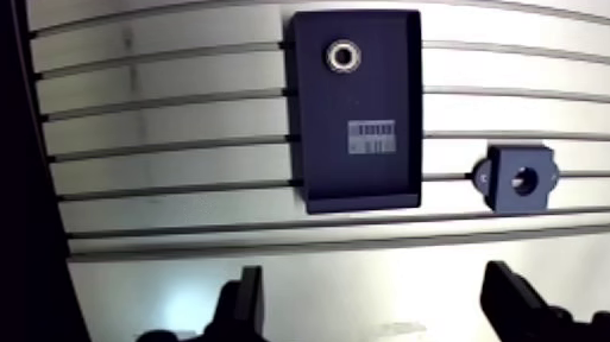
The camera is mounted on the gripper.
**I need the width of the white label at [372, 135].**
Something like 3.6 cm.

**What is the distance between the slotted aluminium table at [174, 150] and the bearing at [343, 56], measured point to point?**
20.6 cm or so.

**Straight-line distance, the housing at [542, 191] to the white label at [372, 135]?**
I get 21.8 cm.

